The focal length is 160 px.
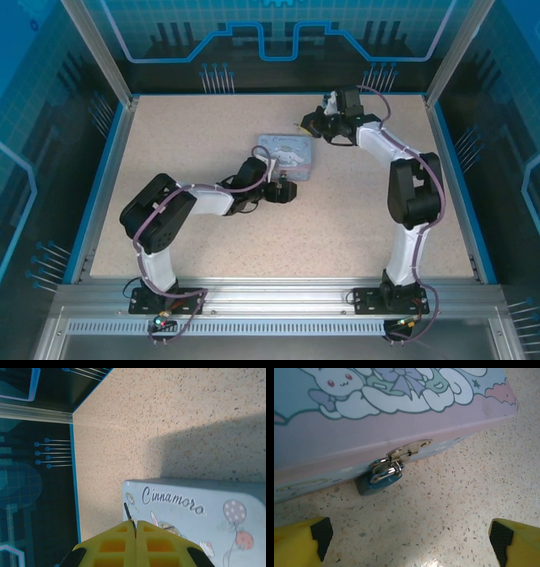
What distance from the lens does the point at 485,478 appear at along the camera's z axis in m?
0.182

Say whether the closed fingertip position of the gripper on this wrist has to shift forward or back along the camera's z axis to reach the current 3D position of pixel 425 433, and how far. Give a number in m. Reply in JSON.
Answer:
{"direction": "back", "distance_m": 0.032}

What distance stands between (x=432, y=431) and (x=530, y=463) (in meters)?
0.245

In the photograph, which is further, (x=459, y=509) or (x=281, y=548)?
(x=459, y=509)

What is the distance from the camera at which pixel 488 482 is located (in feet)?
0.598

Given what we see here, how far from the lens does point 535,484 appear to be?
0.226m

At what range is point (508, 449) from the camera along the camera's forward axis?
0.722 ft

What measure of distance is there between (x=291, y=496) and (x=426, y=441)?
0.082m

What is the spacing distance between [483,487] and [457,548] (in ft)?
0.239

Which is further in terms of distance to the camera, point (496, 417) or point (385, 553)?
point (385, 553)

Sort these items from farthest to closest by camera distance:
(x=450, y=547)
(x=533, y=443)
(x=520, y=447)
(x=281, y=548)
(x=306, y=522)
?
(x=533, y=443)
(x=520, y=447)
(x=450, y=547)
(x=306, y=522)
(x=281, y=548)

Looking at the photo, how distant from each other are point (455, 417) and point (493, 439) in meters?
0.168

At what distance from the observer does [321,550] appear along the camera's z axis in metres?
0.085

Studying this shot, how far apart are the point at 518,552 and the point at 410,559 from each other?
0.074 m

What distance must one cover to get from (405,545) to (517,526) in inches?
2.98

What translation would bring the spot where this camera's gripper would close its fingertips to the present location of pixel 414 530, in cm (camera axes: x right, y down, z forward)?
(0.5, 1.6, 3.4)

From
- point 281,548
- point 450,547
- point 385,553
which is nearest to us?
point 281,548

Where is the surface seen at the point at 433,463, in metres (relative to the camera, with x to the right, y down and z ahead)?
(0.026, -0.003, 0.154)

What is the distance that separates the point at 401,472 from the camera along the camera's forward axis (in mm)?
87

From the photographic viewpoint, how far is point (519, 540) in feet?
0.226

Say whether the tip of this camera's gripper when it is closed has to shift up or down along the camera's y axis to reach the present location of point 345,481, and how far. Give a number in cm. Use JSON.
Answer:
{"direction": "up", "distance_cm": 2.5}

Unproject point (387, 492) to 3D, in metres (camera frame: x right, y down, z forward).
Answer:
(-0.015, 0.019, 0.126)

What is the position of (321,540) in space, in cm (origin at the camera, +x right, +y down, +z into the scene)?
(-4.5, 3.9, 8.5)

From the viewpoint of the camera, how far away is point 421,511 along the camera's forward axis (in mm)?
134

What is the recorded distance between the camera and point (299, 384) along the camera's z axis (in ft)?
0.146

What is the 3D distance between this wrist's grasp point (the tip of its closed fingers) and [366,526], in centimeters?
3.6

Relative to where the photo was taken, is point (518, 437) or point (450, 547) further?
point (518, 437)
